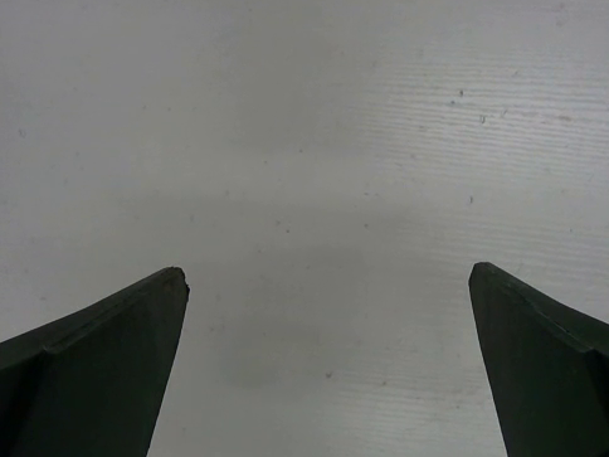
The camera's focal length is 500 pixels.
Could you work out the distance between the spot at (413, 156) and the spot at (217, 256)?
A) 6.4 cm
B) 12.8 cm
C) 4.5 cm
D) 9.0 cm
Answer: B)
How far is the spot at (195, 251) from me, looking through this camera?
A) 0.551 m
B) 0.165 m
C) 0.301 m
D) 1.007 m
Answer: C)
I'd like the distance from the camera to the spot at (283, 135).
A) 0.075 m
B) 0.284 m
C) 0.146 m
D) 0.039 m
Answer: B)
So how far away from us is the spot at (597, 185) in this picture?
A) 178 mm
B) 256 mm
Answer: B)
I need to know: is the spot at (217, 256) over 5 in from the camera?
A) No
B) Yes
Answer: B)
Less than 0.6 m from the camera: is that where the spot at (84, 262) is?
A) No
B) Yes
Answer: B)
